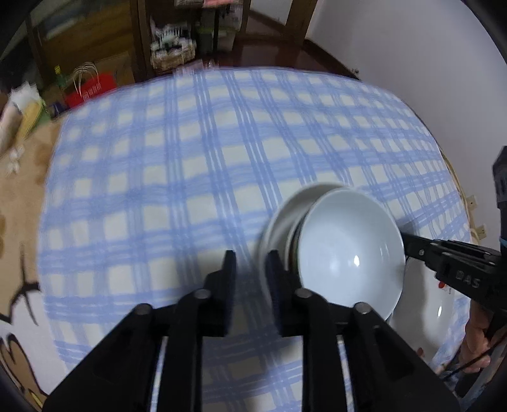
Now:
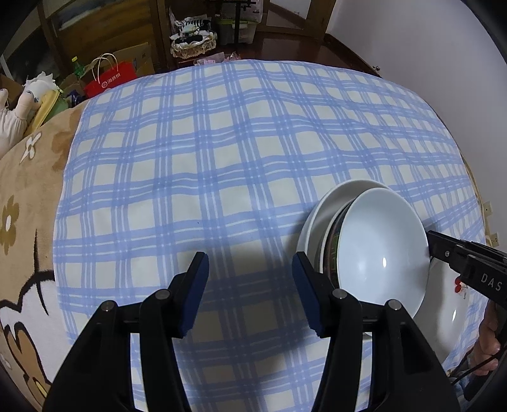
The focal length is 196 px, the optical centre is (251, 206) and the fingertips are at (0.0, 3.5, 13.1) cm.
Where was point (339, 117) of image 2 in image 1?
[308, 122]
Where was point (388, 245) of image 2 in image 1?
[360, 244]
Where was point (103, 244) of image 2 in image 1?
[83, 255]
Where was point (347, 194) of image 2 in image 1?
[312, 197]
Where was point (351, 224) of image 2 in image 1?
[316, 225]
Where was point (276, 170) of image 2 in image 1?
[242, 177]
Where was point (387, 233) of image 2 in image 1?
[359, 233]
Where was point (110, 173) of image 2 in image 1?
[87, 186]
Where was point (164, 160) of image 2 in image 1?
[136, 172]
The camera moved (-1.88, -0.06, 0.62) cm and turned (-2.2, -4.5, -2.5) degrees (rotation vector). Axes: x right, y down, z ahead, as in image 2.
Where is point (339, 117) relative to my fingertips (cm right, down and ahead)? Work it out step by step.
Same point in image 1: (308, 122)
Lens distortion: too large to triangulate
Estimated depth ≈ 24.4 cm
Right of the camera ≈ 12.9 cm
Down from the camera ≈ -12.9 cm
Offset = (right, down, depth) - fingertips = (12.9, -12.9, 24.4) - (0.0, 3.5, 13.1) = (12.9, -16.4, 11.3) cm
Would closing now pinch that exact spot? no
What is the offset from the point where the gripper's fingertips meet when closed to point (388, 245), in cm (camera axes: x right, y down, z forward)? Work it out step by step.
Same point in image 1: (360, 244)
Lens distortion: too large to triangulate
Estimated depth ≈ 14.3 cm
Right of the camera ≈ 12.5 cm
Down from the camera ≈ 3.6 cm
Offset = (right, down, depth) - fingertips = (12.5, 3.6, 14.3) - (0.0, 3.5, 13.1) = (12.5, 0.1, 1.2) cm
Would closing now pinch that exact spot? no
